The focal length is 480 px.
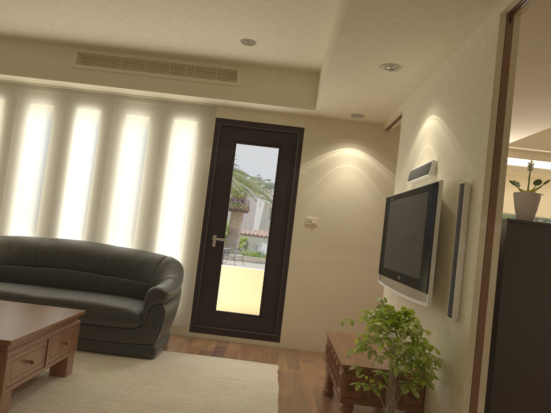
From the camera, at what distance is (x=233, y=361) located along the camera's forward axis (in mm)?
4511

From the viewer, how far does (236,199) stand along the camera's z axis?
5.41 meters

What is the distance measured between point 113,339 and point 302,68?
127 inches

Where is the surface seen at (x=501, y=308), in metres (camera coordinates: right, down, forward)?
(1.27, 0.57, 2.68)

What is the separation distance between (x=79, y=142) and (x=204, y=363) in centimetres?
285

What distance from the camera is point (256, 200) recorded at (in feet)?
17.7

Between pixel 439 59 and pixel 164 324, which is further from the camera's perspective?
pixel 164 324

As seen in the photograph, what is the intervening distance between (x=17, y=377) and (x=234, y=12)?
10.0 ft

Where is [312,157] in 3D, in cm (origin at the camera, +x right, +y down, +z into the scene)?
(42, -55, 538)

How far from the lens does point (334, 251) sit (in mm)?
5319

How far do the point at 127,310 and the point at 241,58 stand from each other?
107 inches

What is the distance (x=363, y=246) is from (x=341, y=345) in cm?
198

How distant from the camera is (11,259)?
16.0ft

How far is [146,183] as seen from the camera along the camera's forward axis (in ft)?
17.6

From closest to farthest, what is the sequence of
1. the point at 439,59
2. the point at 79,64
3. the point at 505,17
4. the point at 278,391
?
the point at 505,17, the point at 439,59, the point at 278,391, the point at 79,64

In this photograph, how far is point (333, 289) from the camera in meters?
5.30

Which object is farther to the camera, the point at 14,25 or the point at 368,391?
the point at 14,25

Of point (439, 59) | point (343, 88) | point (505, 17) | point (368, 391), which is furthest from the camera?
point (343, 88)

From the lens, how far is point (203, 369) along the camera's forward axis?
413cm

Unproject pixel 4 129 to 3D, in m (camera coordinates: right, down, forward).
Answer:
(-3.07, -0.87, 5.39)

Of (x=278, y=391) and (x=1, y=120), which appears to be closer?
(x=278, y=391)

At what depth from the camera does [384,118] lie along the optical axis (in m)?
5.08

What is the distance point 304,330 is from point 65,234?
9.43ft
